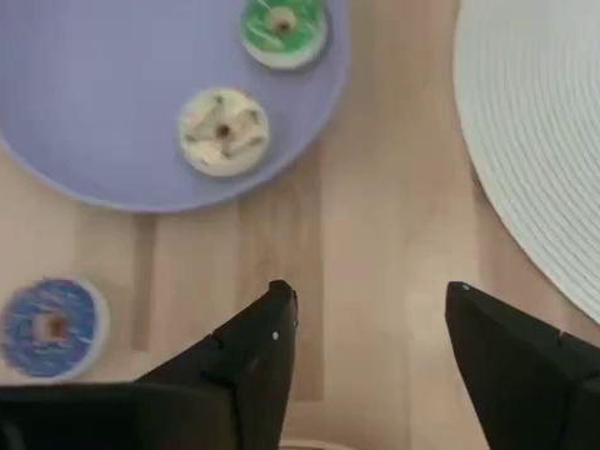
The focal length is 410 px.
To avoid the cream donut at pixel (223, 129), the gripper should sidestep right.
Looking at the gripper, you'd find the small blue-purple donut at pixel (51, 325) off to the left in this shot.
Considering only the image's vertical axis, the way the green donut at pixel (284, 28) lies from the cream donut at pixel (223, 129) is up.
Horizontally, the gripper falls on this side of the green donut at pixel (284, 28) in the photo: right
Vertical direction of the small blue-purple donut at pixel (51, 325) from the green donut at pixel (284, 28) in the frame: down
